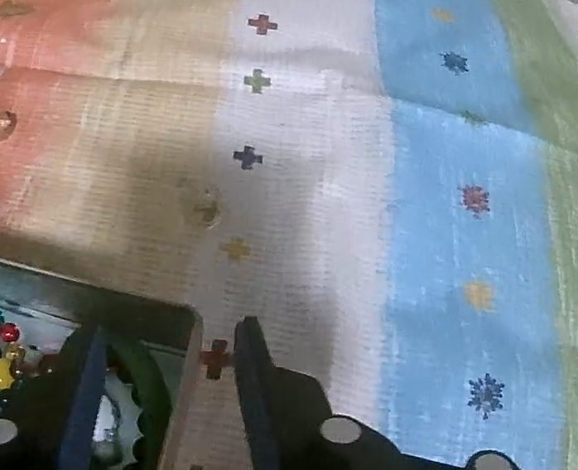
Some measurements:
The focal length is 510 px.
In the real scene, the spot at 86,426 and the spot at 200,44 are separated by 11 inches, point to point.
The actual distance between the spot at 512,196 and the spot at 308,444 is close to 10 inches.
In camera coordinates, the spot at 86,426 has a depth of 3 inches.
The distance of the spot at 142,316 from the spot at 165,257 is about 3 inches.
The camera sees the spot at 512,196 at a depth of 12 inches.
